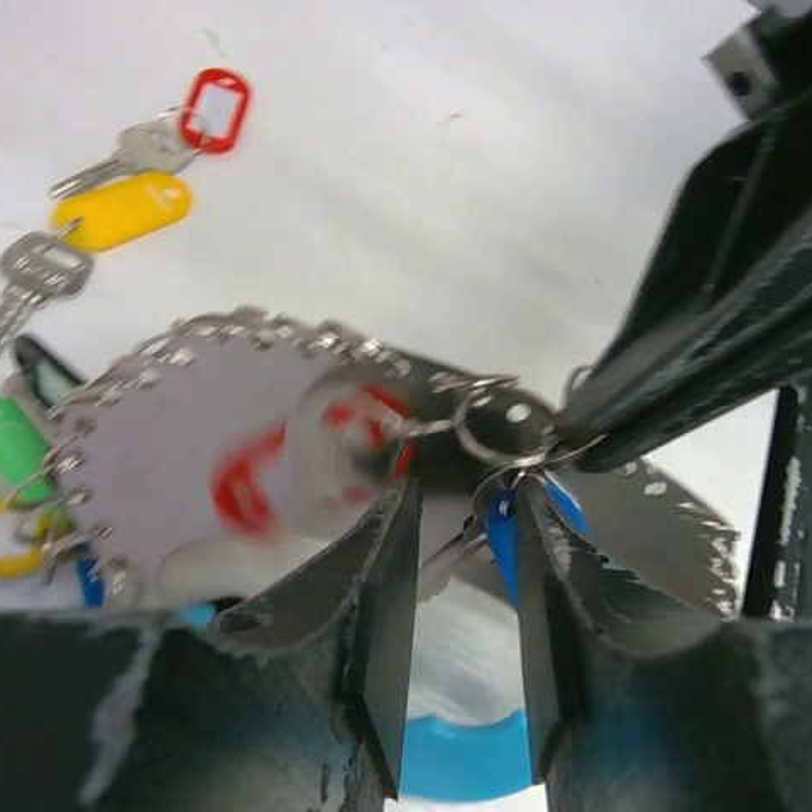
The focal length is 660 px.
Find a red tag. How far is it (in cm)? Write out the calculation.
Position in the image: (217, 102)
Endpoints: (187, 99), (242, 120)
Size in pixels = √((242 − 187)² + (120 − 99)²) = 59 px
Physical size ≈ 2.3 cm
Depth = focal length × physical size / size in pixels = 660 × 2.3 / 59 = 25.7 cm
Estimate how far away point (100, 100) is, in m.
0.25
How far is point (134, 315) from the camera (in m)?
0.22
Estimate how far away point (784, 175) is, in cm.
13.1
